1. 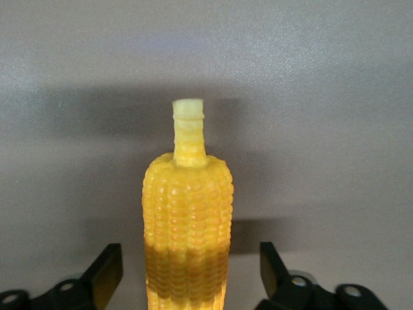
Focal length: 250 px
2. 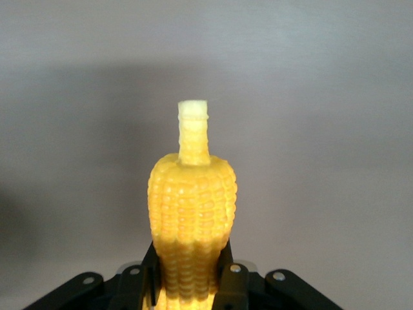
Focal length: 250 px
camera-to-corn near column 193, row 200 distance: 4.9 inches.
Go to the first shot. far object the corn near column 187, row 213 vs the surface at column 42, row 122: The surface at column 42, row 122.
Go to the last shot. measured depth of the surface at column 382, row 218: 14.3 inches.
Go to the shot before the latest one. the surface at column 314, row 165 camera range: 6.2 inches.
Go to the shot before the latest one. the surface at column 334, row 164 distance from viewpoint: 6.2 inches.
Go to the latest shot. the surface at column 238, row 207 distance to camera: 13.9 inches.
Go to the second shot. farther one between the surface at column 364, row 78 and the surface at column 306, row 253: The surface at column 306, row 253.
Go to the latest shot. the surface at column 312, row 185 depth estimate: 13.4 inches.
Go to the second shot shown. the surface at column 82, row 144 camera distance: 12.4 inches.
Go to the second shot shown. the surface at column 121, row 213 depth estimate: 13.9 inches.
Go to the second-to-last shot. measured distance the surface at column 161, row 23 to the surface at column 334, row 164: 5.2 inches.
